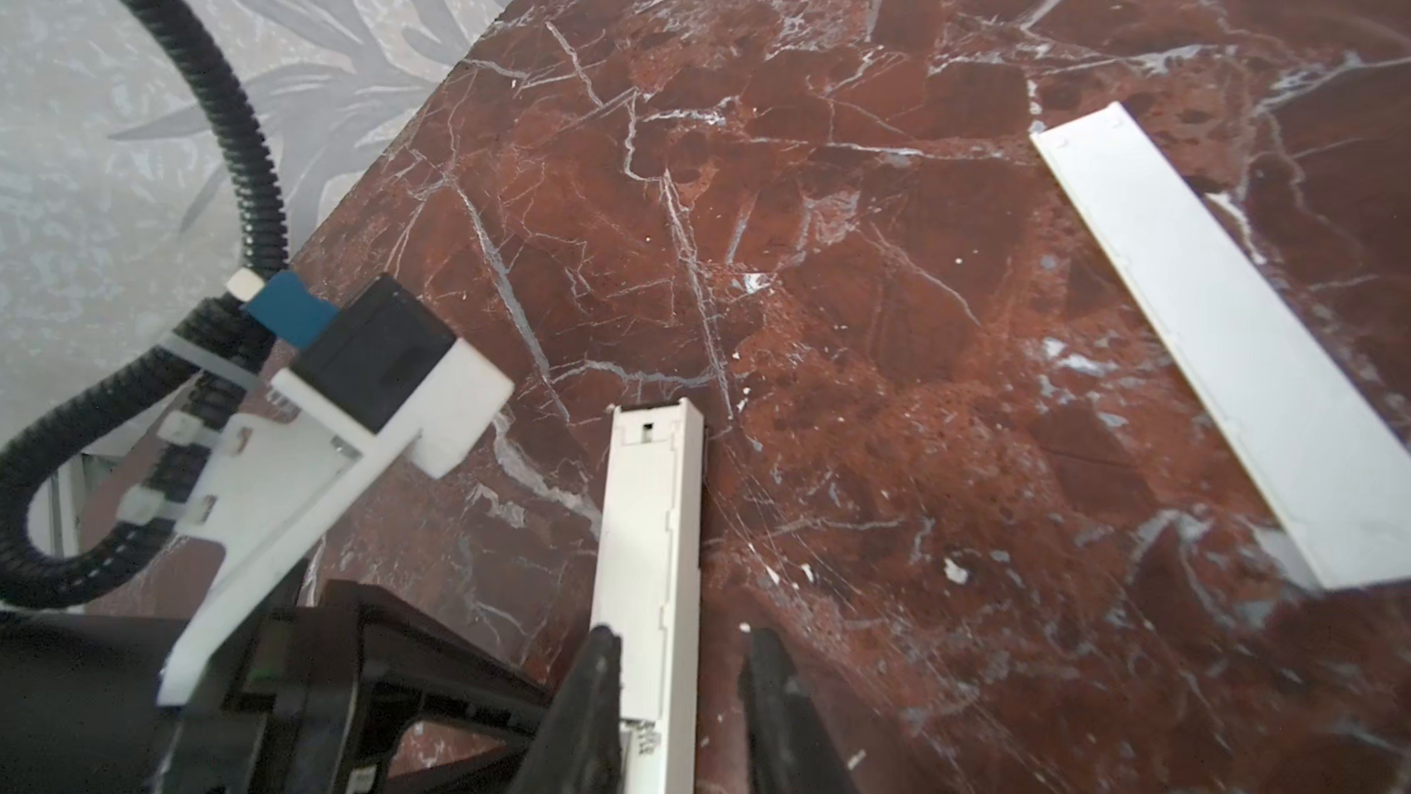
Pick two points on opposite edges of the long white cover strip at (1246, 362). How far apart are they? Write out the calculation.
Actual size ≈ 3.2 cm
Edge pixels: (1202, 399), (1298, 320)
Size in pixels = √((1298 - 1202)² + (399 - 320)²) = 124 px
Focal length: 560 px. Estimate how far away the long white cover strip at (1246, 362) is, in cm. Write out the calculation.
Depth = focal length · actual size / size in pixels = 560 · 3.2 / 124 = 14.5 cm
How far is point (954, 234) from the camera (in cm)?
21.0
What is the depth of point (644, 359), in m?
0.245
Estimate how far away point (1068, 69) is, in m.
0.222
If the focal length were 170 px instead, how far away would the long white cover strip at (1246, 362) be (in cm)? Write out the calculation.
Depth = focal length · actual size / size in pixels = 170 · 3.2 / 124 = 4.4 cm
